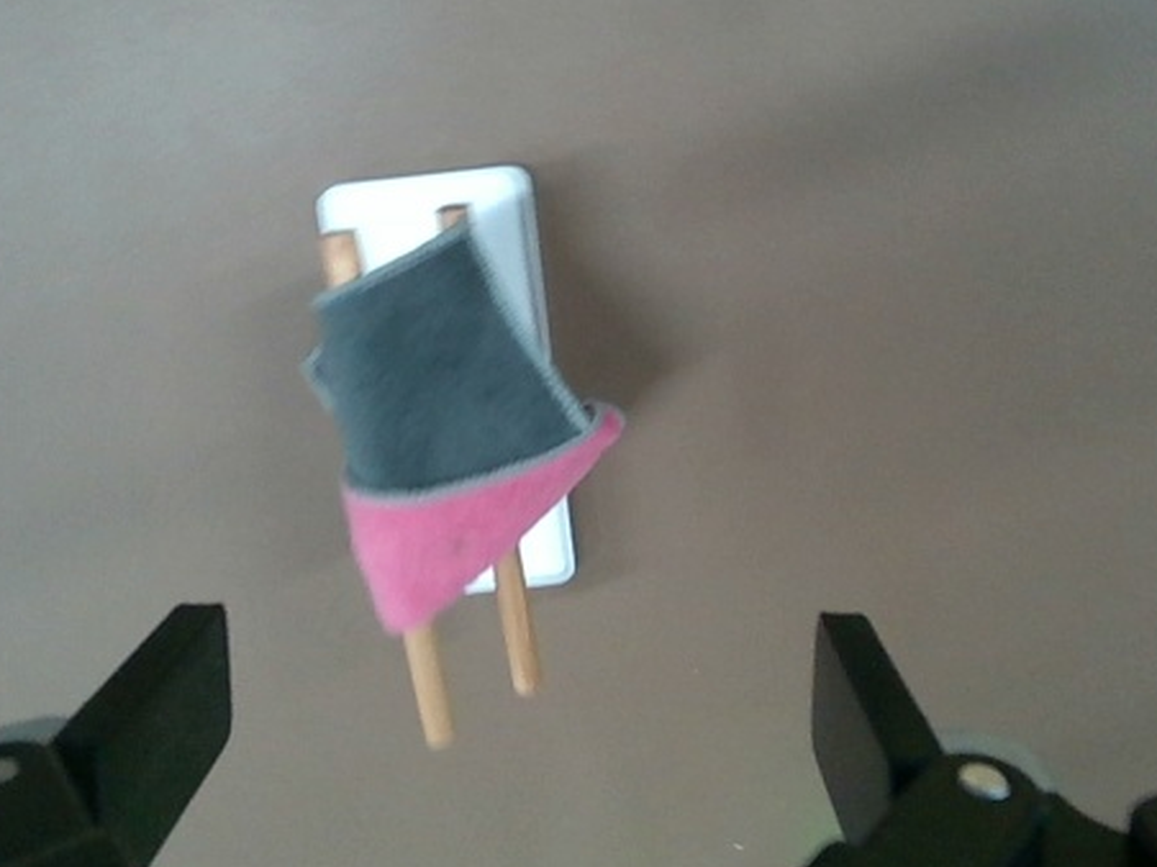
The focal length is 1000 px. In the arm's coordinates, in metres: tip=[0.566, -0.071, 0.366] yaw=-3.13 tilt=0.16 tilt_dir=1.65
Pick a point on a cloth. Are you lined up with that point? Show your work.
Cloth: at (434, 411)
Where the gripper would land: (559, 241)
Gap right in the image ≈ -0.052 m
Gap up in the image ≈ -0.046 m
Image right, in the arm's axes = (cos(yaw), sin(yaw)) = (cos(-3.13), sin(-3.13)) = (-1.000, -0.012)
Image up, in the arm's axes = (-sin(yaw), cos(yaw)) = (0.012, -1.000)
Move = gap right * image right + gap up * image up = -0.052 * (-1.000, -0.012) + (-0.046) * (0.012, -1.000) = (0.051, 0.047) m
Goal = tip + move = (0.566, -0.071) + (0.051, 0.047) = (0.617, -0.024) m
Length of the move = sqrt(0.051^2 + 0.047^2) = 0.069 m
Lined up (within 0.02 m)? 0.069 >= 0.02, so no
